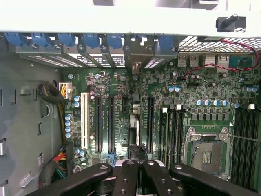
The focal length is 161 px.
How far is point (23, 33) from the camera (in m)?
0.128
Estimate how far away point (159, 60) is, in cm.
17.0
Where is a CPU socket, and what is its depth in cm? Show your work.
Location: (208, 153)
Edges: (183, 151), (229, 153)
Size in the image = √((229 - 183)² + (153 - 151)²) = 46 px
Real size ≈ 7.8 cm
Distance = focal length · real size / size in the image = 161 · 7.8 / 46 = 27.3 cm
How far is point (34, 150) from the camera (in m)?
0.186
